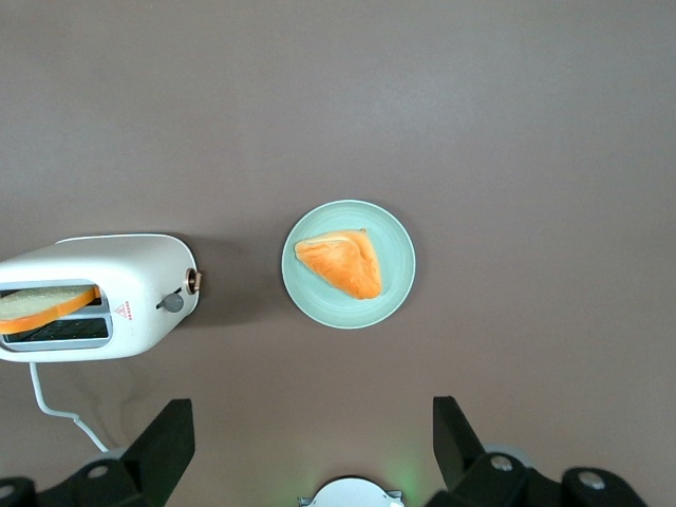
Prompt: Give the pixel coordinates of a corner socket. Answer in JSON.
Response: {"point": null}

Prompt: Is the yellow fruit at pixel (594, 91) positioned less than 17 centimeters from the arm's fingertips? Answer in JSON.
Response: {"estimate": null}

